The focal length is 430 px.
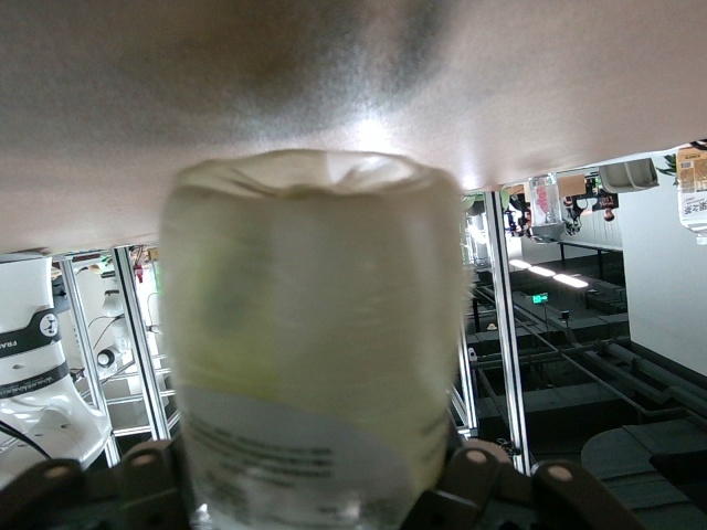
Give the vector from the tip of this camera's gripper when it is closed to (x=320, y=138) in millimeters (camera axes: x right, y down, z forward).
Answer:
(-4, -114, 5)

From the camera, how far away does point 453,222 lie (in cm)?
11.6

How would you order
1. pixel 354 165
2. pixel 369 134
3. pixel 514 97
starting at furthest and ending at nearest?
pixel 369 134 → pixel 514 97 → pixel 354 165

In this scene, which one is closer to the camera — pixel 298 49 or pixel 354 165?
pixel 298 49

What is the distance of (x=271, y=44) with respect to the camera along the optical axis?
83mm

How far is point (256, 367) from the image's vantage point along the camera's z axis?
0.095 meters

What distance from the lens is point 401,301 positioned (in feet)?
0.339

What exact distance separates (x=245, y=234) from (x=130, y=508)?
0.066m

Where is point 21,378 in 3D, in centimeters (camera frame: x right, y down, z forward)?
(-50.9, 16.5, 64.4)

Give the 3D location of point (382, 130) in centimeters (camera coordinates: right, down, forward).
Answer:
(1.0, -5.5, 17.1)

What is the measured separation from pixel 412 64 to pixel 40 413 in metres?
0.832

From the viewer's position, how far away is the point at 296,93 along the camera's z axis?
113 millimetres

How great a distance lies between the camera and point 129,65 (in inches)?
3.31

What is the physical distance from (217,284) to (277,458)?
0.041 metres

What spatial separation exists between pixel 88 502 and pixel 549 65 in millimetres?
163

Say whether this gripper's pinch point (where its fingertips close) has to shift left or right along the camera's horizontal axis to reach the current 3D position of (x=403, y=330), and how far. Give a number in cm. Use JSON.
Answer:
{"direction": "right", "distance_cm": 2.2}

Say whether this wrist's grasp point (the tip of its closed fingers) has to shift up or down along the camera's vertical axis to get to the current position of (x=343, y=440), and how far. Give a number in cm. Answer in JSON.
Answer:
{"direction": "up", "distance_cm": 2.3}

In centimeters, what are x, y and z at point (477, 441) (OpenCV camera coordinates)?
(3.5, 4.9, 12.2)

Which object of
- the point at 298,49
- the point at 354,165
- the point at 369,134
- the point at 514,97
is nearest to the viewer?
the point at 298,49

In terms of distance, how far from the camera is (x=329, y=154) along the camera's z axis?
0.114 meters

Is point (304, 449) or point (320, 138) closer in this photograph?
point (304, 449)

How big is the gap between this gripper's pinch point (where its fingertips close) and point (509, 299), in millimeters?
1301

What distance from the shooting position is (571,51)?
109 millimetres

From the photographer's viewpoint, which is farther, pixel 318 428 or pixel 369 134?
pixel 369 134

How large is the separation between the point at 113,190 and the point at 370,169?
17.5cm

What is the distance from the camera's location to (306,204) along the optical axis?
0.309 feet

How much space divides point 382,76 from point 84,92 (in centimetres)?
6.9
